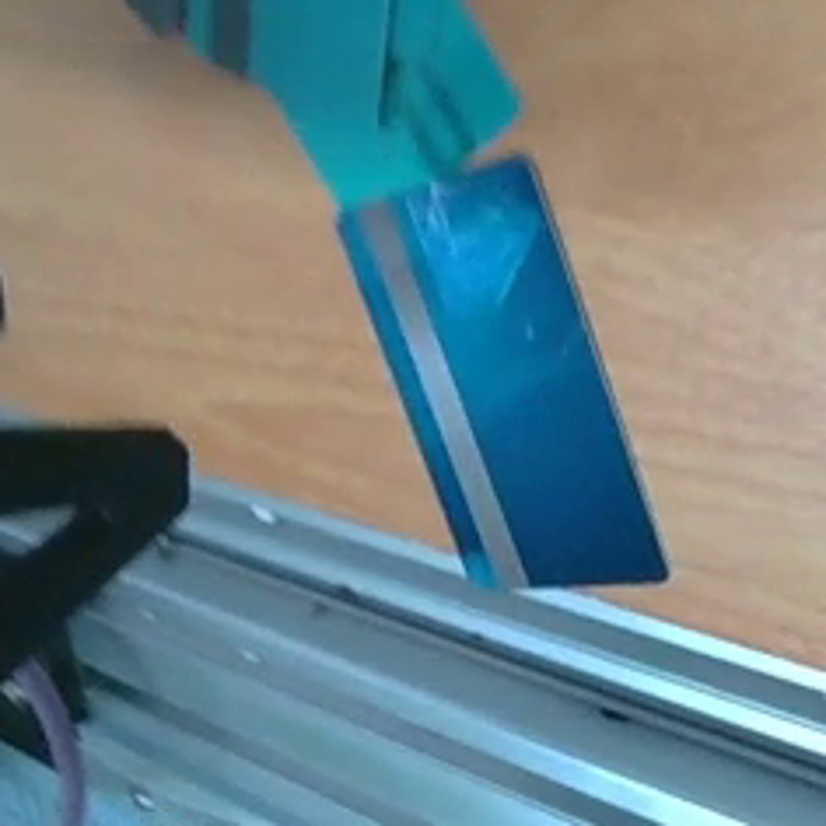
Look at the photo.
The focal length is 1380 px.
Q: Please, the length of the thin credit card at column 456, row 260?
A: ~84 millimetres.
